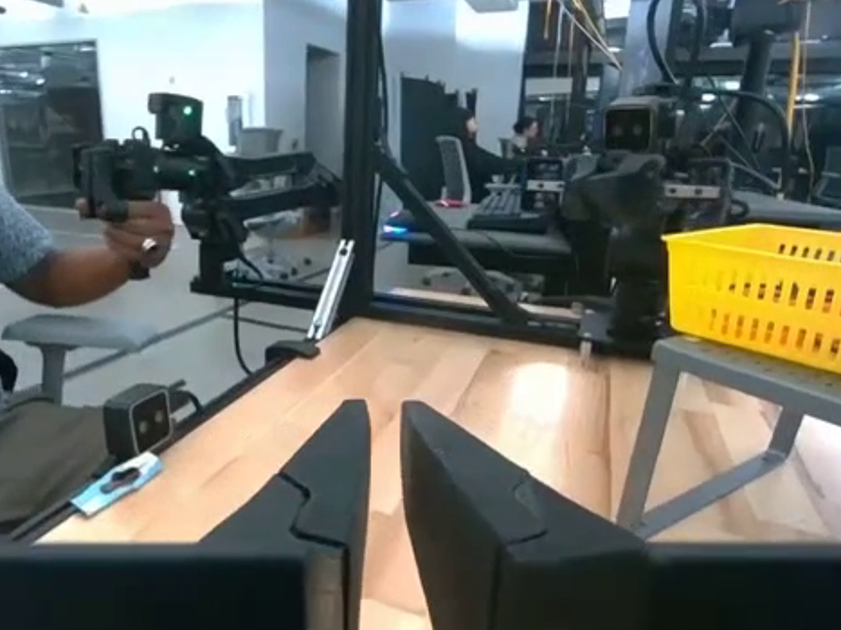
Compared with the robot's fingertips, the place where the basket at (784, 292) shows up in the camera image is higher.
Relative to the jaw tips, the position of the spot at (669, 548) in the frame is lower.
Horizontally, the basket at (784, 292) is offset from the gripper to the right.
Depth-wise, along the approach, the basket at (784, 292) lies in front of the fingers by 7.7 inches.
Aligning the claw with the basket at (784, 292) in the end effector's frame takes 8.8 inches right and 1.4 inches down.
